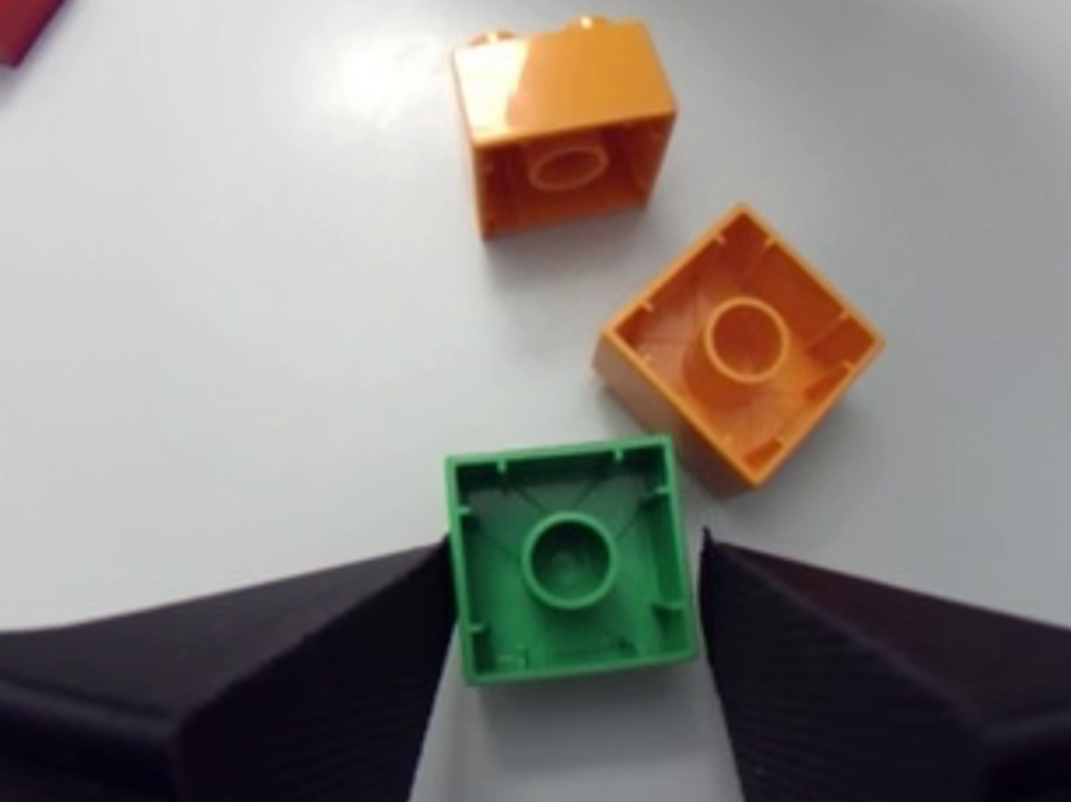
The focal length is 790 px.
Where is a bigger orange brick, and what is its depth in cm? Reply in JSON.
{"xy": [565, 92], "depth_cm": 11.4}
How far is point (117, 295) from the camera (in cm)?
13.2
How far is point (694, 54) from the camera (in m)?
0.155
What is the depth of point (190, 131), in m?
0.143
